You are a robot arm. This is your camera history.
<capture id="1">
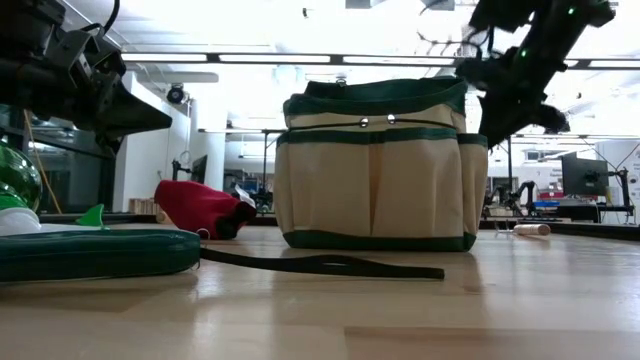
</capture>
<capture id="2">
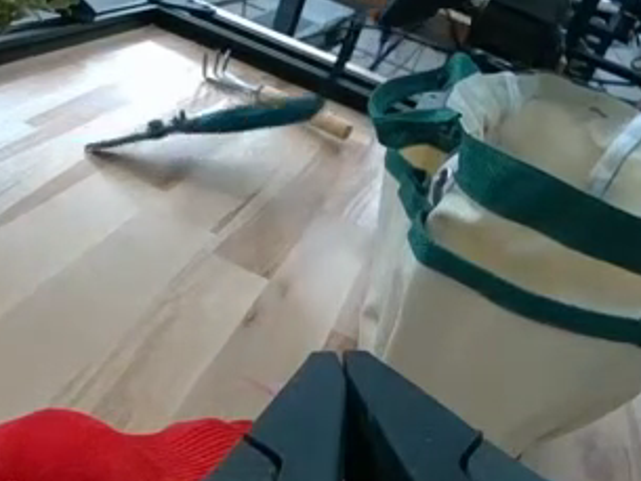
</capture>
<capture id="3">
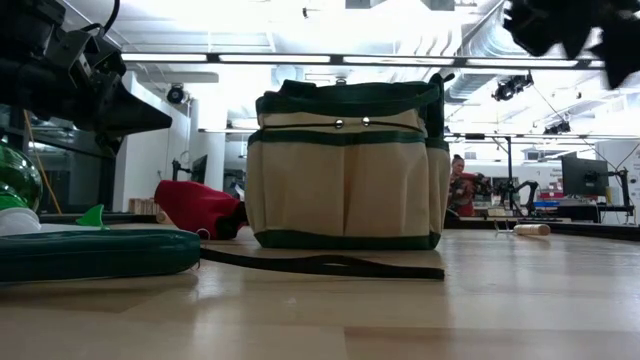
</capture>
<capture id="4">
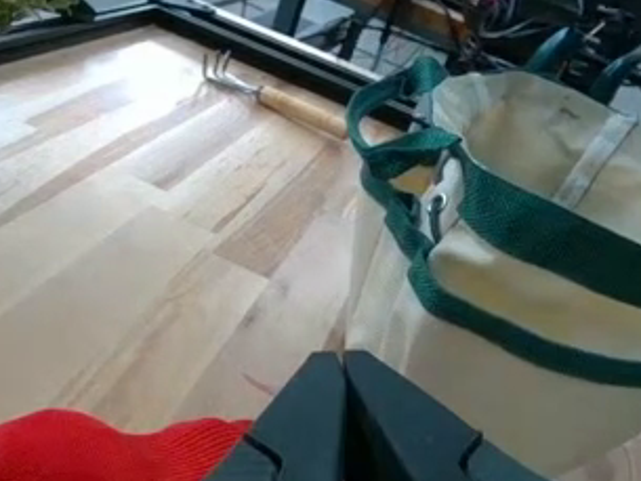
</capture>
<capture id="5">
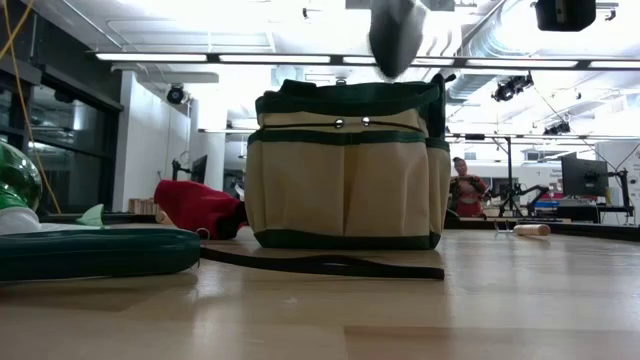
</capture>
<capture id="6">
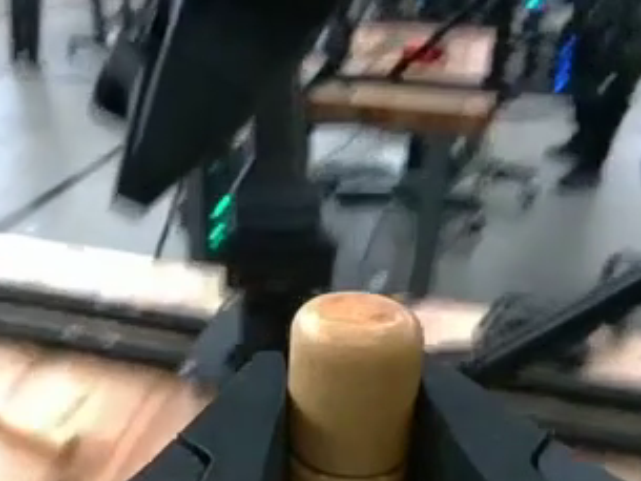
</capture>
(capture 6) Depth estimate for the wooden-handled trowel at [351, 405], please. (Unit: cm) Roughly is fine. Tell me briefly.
Roughly 9 centimeters.

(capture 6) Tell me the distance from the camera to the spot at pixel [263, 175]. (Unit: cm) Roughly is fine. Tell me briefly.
52 centimeters from the camera.

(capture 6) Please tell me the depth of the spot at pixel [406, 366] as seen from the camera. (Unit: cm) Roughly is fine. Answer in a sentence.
It's about 9 centimeters away.

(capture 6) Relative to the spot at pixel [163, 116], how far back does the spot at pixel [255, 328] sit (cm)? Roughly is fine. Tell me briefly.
35 centimeters behind.

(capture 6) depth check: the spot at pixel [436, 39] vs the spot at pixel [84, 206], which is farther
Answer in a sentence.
The spot at pixel [84, 206] lies farther out.

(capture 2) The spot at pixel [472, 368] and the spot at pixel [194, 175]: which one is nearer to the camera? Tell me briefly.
the spot at pixel [472, 368]

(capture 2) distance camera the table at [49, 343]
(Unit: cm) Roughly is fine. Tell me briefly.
Looks like 30 centimeters.

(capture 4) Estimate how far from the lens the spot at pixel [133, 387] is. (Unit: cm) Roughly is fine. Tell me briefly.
30 centimeters from the camera.

